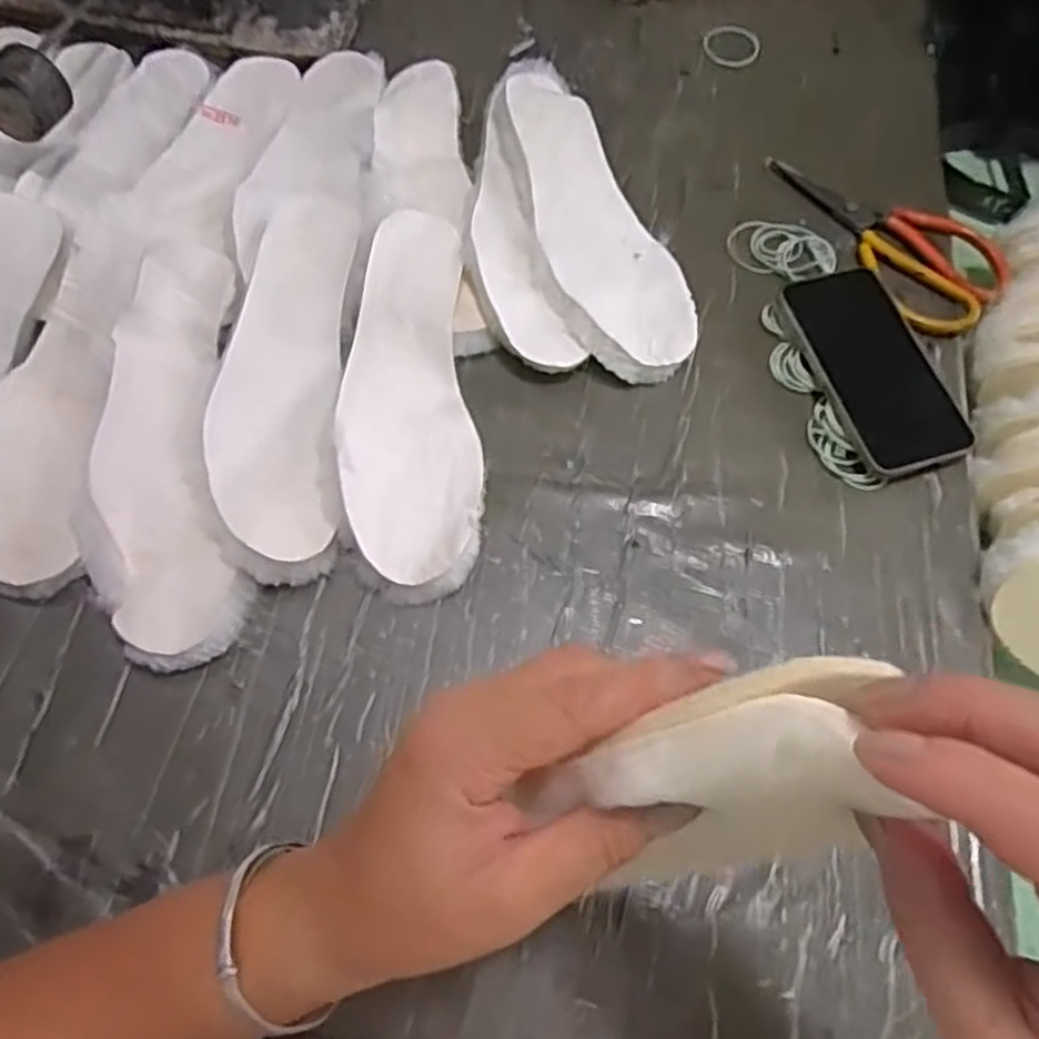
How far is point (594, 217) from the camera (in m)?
0.57
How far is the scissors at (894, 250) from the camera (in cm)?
60.2
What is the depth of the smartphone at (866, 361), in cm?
54.4
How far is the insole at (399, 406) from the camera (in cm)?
52.3
